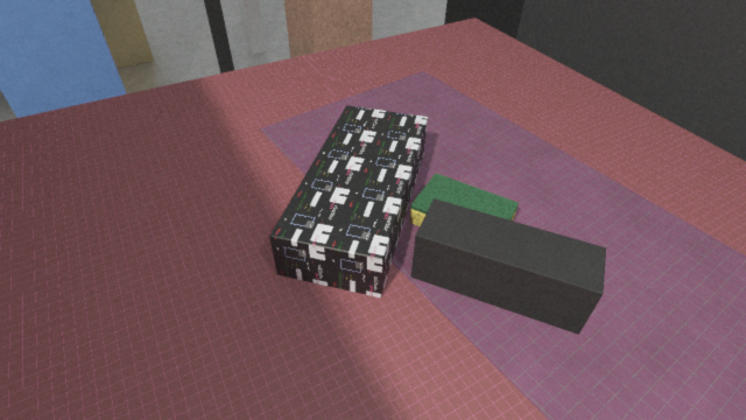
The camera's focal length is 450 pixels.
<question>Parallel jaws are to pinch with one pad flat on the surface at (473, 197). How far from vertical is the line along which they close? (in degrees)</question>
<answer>0</answer>
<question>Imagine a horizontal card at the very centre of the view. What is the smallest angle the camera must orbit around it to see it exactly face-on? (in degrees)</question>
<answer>47</answer>
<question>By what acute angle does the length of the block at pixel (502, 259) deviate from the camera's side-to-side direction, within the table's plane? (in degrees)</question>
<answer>23</answer>
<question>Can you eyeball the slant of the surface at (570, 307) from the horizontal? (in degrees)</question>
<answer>90</answer>
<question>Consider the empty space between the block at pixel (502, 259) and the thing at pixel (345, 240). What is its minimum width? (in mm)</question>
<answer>21</answer>
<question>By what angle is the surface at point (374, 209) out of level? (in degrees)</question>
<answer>0</answer>
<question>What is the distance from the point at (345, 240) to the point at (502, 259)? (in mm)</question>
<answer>128</answer>
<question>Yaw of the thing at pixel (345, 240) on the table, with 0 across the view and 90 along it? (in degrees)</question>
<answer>75</answer>
